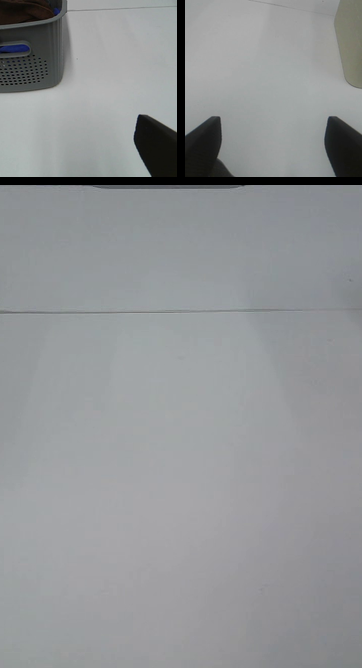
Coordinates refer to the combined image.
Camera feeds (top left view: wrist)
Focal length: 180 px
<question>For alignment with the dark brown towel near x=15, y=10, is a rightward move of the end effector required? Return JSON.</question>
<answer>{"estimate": false}</answer>
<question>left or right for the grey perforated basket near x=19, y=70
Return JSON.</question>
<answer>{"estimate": "left"}</answer>
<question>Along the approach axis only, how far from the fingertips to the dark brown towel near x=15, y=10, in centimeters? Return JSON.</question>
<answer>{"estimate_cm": 42.0}</answer>
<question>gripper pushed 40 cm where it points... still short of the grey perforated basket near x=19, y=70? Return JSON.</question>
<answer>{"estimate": false}</answer>
